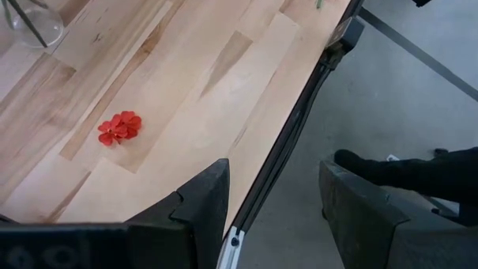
Suppose a half-photo thumbnail must include the stray red bloom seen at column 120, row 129. Which half, right or left, should it show?
Answer:
left
Looking at this photo's reflection in a mirror, which side of the picture is the stray red bloom on, left or right?
Answer:
right
After a left-right mirror of this image, would the vase sit in the right or left half?
Answer:
right
If pixel rows were numbered from the bottom of the photo upward, which of the stray red bloom or the vase would sit on a lower-numbered row?
Answer:
the stray red bloom
For a person standing where the camera is and facing the same way, which hand, left or right, is farther from the vase?
Answer:
right
